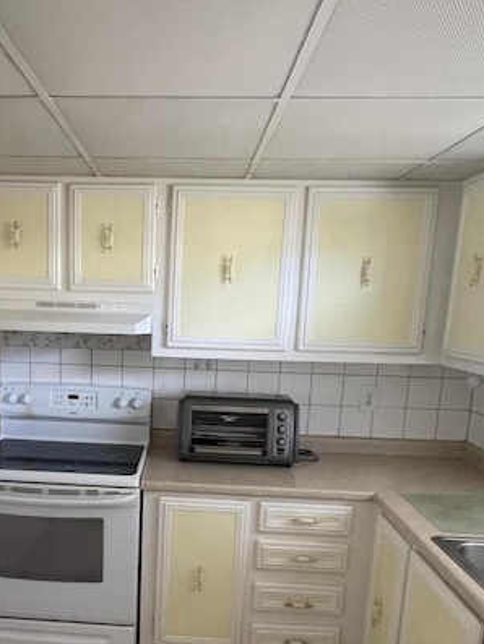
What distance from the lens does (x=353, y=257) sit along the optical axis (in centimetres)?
250

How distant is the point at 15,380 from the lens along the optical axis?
2.57 metres

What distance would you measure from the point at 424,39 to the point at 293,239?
1241 mm

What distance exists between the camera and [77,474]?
2.04 metres

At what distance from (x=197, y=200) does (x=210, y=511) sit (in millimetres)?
1304

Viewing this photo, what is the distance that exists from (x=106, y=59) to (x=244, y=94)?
0.38m

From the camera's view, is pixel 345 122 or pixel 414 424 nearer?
pixel 345 122

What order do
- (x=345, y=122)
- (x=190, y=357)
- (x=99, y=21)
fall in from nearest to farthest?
(x=99, y=21)
(x=345, y=122)
(x=190, y=357)

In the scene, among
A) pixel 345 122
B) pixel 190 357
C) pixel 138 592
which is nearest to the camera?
pixel 345 122

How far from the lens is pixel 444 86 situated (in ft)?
4.99

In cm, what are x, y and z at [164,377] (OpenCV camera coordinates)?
(-39, 29, 266)

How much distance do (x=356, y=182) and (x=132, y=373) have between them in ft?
4.19

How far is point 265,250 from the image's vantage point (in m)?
2.47

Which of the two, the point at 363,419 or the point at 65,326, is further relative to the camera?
the point at 363,419

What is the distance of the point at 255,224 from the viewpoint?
2.47 metres

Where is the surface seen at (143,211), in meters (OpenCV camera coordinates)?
(-0.44, -0.44, 2.41)

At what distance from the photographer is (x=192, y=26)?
3.84 feet

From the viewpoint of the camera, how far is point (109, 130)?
1800mm

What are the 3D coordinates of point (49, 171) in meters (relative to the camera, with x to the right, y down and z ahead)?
(-0.81, -0.60, 2.30)

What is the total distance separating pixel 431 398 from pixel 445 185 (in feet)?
3.12

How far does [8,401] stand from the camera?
2.51m

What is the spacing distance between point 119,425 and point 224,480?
651 mm

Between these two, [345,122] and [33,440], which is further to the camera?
[33,440]
